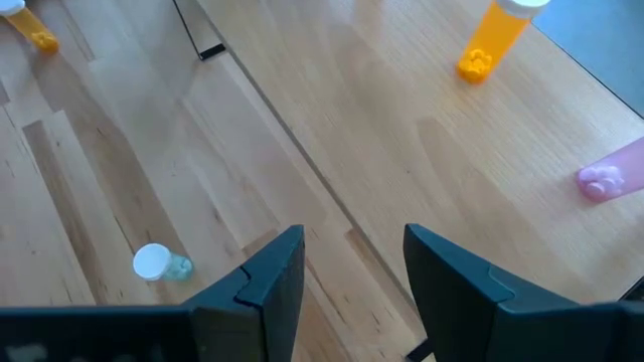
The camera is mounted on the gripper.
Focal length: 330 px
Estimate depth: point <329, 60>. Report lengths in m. 0.219 m
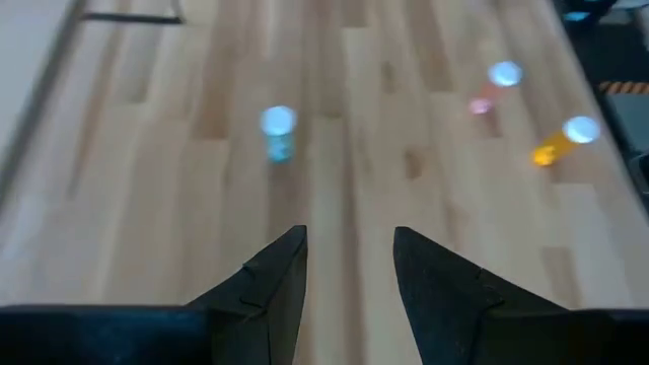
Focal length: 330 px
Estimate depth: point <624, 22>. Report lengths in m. 0.813 m
